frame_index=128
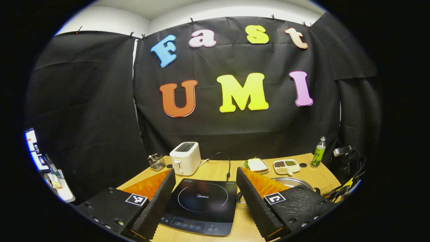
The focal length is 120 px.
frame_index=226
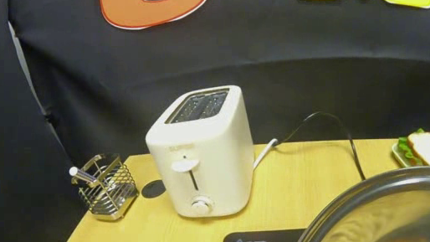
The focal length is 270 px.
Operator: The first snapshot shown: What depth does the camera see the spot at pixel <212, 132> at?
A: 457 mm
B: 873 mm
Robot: B
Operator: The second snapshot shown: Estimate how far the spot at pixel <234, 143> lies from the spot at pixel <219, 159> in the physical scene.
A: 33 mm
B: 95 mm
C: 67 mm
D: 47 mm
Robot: A
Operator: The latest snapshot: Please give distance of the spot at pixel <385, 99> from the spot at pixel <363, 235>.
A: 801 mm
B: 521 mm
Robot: B
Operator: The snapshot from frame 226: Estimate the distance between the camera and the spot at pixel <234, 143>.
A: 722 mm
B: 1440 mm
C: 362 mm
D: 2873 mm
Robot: C
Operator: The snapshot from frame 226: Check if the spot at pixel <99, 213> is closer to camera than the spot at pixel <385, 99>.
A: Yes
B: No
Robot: A
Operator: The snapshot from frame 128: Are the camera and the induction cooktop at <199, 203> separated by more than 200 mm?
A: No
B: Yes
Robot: B
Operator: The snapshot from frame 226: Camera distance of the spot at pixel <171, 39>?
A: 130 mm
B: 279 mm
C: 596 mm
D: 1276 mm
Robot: C
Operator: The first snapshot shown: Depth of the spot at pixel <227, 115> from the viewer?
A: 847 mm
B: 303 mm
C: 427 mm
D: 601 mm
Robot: A
